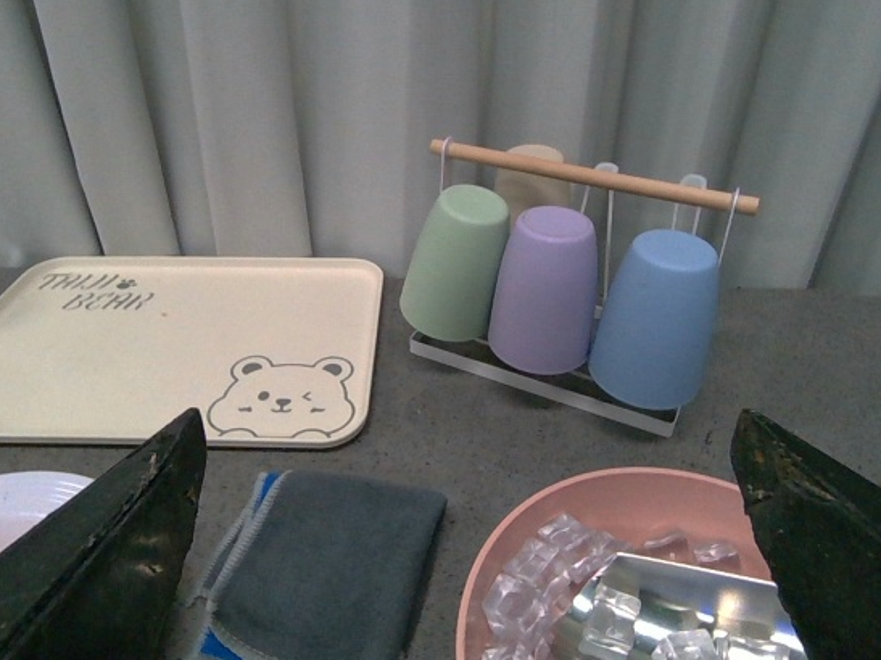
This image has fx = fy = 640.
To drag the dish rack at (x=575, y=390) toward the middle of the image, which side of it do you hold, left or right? Left.
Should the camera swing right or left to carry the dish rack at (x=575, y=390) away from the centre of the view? Left.
